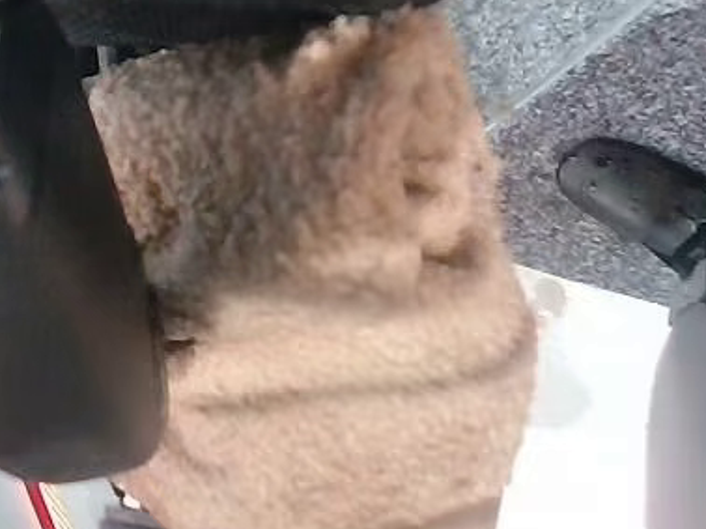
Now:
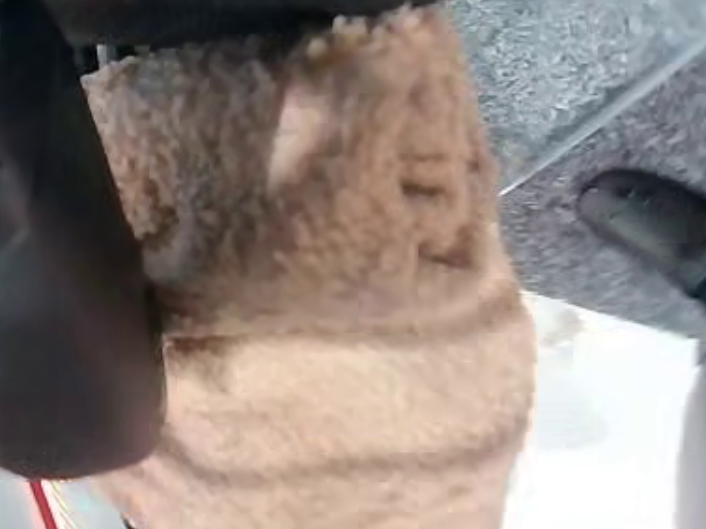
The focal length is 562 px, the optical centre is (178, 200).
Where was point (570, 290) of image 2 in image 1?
[549, 259]
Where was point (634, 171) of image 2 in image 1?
[613, 140]
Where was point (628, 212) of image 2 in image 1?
[607, 180]
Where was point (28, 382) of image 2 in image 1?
on the gripper
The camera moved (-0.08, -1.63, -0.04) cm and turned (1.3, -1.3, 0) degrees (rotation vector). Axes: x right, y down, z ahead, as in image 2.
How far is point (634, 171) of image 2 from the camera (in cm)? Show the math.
In image 1: (613, 140)
Lens distortion: small
Corrected for the turn = (613, 140) rotated by (-1.3, 1.3, 0) degrees = (633, 152)
Parallax in y = 152 - 171 = -19 px
Pixels from centre = 152 - 200 = -48 px
Depth = (focal length · move down - pixels from centre · move ahead) / parallax = (562 · (-1.63) - (-48) · (-0.04)) / (-19) = (-916.06 - 1.92) / (-19) = -917.98 / (-19) = 48.3 cm
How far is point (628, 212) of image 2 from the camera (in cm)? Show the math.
In image 1: (607, 180)
Lens distortion: small
Corrected for the turn = (607, 180) rotated by (-1.3, 1.3, 0) degrees = (627, 193)
Parallax in y = 193 - 212 = -19 px
Pixels from centre = 193 - 200 = -7 px
Depth = (focal length · move down - pixels from centre · move ahead) / parallax = (562 · (-1.63) - (-7) · (-0.04)) / (-19) = (-916.06 - 0.28) / (-19) = -916.34 / (-19) = 48.2 cm
